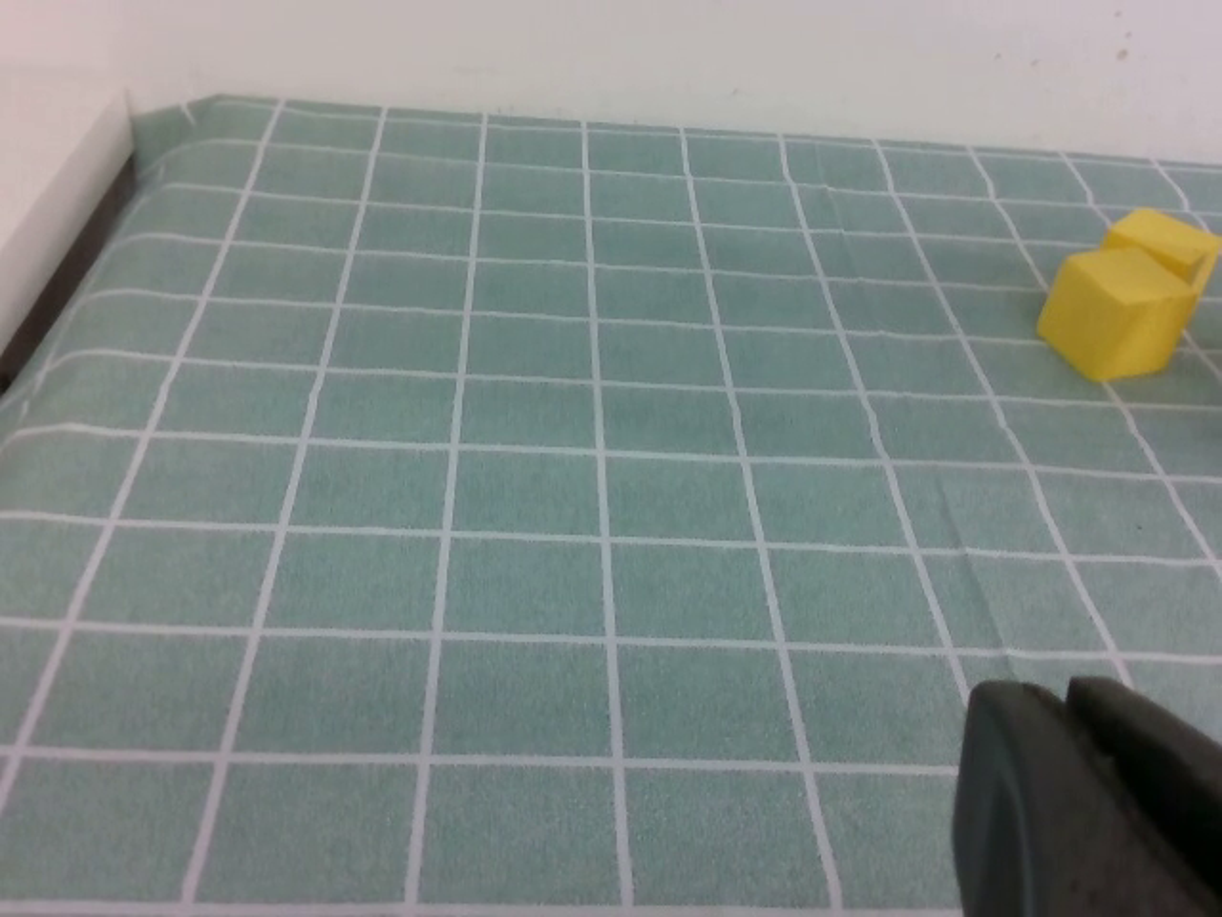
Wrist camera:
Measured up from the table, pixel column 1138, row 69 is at 43 millimeters.
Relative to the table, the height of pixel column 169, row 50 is 18 millimeters.
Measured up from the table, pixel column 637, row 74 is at 23 millimeters.
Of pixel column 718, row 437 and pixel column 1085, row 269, pixel column 1085, row 269 is higher.
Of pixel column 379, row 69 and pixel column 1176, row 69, pixel column 1176, row 69 is higher.
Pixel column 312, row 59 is 18 millimeters above the table.
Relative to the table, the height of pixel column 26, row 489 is 0 millimeters.
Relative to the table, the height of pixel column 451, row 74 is 17 millimeters.
